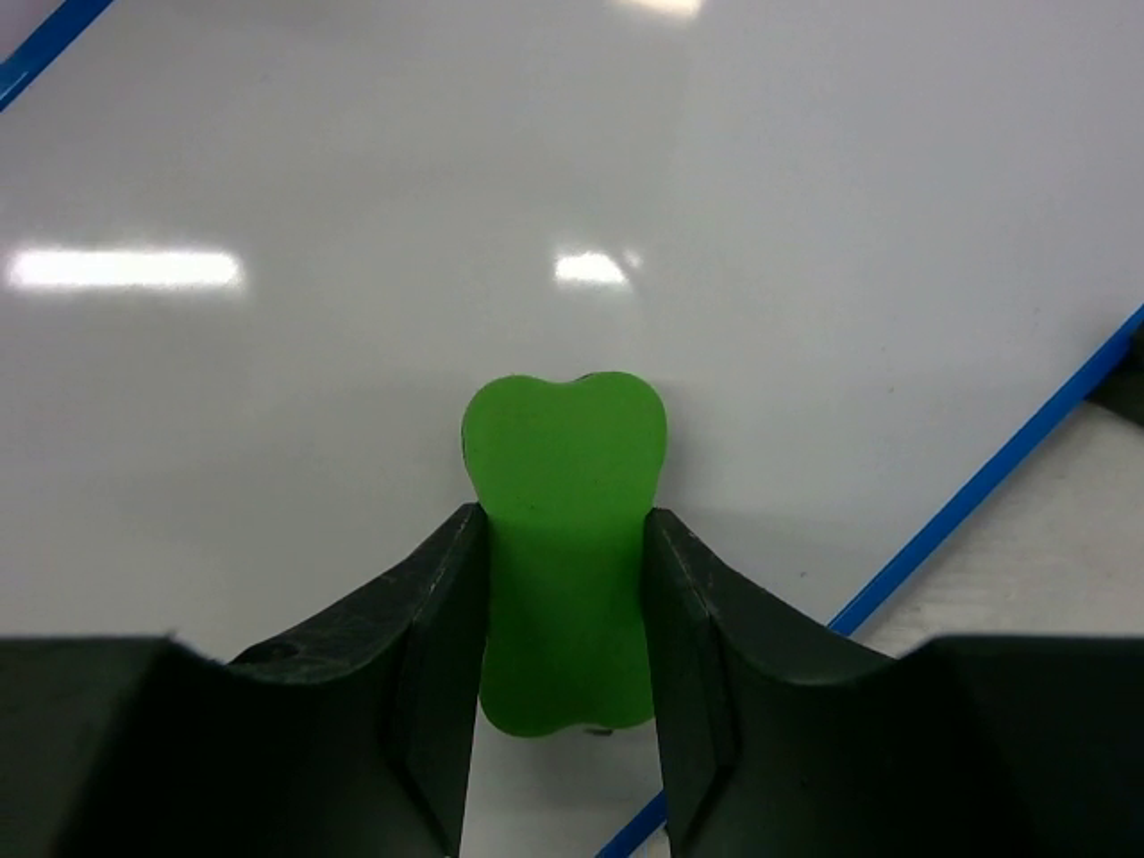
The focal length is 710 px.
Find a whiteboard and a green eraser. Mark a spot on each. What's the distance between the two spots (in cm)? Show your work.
Whiteboard: pixel (295, 222), depth ≈ 15.6 cm
Green eraser: pixel (562, 456), depth ≈ 13.5 cm
Gap across the image ≈ 7.9 cm
Depth gap = 15.6 - 13.5 = 2.1 cm
Straight-line distance = √(gap across the image² + depth gap²) = √(7.9² + 2.1²) = 8.2 cm
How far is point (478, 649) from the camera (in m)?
0.127
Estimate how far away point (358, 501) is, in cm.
16.1
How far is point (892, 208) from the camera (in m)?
0.159
